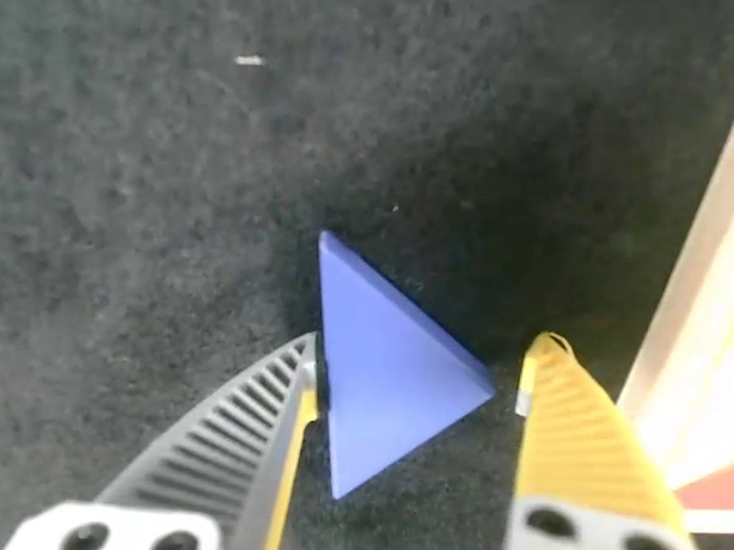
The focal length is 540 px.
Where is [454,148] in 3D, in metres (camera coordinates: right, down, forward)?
(0.014, -0.021, 0.089)

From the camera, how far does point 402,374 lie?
10.9 cm

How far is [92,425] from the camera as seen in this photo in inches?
4.79

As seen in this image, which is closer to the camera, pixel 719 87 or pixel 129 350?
pixel 719 87

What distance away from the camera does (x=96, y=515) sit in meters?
0.07

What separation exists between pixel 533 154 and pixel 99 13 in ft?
0.23

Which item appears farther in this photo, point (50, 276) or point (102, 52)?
point (50, 276)

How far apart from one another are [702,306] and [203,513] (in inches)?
3.52

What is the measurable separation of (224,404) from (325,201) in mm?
41

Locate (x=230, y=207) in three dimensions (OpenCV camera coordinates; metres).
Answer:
(-0.024, -0.012, 0.094)

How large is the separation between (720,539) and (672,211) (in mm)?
105

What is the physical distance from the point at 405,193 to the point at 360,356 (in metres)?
0.03

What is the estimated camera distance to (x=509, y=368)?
11.5 cm

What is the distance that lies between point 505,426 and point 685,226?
55 mm

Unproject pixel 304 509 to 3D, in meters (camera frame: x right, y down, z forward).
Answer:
(-0.016, 0.059, 0.138)

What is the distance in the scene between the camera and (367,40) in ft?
0.26

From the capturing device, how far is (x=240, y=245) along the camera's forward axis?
9.8 cm

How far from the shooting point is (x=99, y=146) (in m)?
0.09

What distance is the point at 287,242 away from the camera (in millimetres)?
98

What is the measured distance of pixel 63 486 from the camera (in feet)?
0.43
